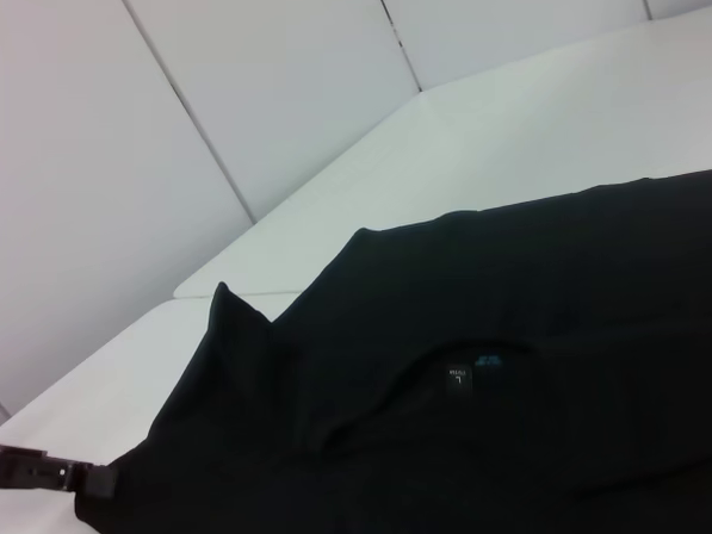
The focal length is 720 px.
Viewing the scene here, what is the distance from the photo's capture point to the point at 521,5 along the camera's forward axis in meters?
1.032

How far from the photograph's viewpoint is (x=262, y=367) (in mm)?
548

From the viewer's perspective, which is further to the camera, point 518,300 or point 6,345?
point 6,345

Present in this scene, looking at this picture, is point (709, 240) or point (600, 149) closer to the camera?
point (709, 240)

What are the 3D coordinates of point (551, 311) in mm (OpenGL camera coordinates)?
(124, -28, -457)

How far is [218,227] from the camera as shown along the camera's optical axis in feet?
3.347

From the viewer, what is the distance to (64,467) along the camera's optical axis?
0.509m

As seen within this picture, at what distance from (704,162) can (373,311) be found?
0.273 m

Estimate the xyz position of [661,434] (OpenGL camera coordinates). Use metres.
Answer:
(0.137, -0.076, -0.325)

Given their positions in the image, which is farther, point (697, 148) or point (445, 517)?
point (697, 148)

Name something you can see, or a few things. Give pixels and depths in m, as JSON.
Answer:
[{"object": "shirt", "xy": [493, 403], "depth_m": 0.404}]

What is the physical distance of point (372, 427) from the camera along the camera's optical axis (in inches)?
17.32

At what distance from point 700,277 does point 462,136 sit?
52.3 centimetres

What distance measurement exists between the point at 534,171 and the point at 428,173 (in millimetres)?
178

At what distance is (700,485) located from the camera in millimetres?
291

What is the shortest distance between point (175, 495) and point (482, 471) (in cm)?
21.7

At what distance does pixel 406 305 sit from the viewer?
0.568 metres

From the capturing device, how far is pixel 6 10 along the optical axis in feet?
2.787
